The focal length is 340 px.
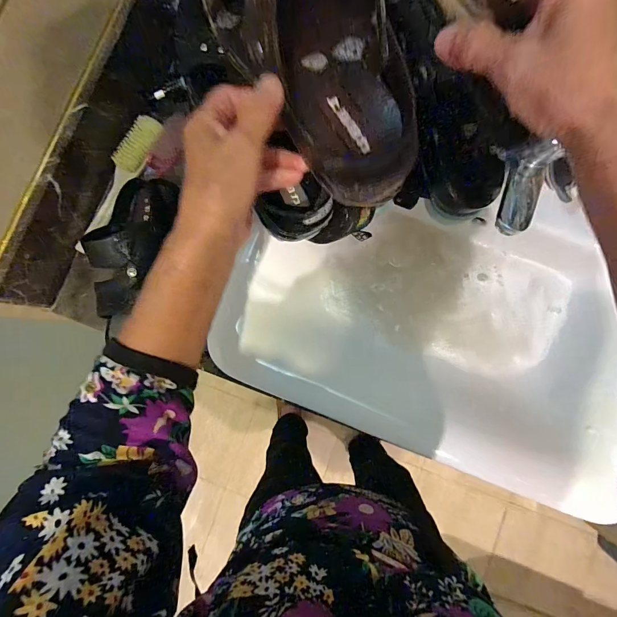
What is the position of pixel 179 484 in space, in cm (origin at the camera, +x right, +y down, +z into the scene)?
(-10.1, 13.8, 26.8)

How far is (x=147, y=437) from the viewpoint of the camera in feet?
0.77

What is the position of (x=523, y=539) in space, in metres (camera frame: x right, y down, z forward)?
(0.679, 0.729, 1.076)

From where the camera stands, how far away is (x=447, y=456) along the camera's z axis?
400 millimetres

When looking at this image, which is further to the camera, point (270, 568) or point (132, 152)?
point (132, 152)

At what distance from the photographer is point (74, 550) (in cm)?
18.8

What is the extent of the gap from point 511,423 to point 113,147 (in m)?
0.68

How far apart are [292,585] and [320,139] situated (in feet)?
1.04

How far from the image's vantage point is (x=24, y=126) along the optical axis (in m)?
0.40

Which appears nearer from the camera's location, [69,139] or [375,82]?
[375,82]

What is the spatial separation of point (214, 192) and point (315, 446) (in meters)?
1.11

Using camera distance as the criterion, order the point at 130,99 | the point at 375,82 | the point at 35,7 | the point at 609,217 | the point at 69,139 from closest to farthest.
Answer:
the point at 609,217, the point at 375,82, the point at 35,7, the point at 69,139, the point at 130,99

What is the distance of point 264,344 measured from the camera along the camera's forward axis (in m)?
0.43

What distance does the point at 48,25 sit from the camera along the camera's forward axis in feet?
1.27

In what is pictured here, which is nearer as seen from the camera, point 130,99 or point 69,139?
point 69,139

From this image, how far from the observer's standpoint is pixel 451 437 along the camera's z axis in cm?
41.4

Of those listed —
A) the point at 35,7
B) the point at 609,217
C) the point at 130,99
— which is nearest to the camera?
the point at 609,217

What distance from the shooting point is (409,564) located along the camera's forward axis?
335mm

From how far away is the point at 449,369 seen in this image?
1.566 feet

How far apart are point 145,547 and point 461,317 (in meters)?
0.44

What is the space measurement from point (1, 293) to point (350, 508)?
0.52 meters

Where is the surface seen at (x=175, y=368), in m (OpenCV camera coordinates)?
(-0.095, 0.043, 0.244)

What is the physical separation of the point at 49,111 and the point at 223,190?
385 millimetres
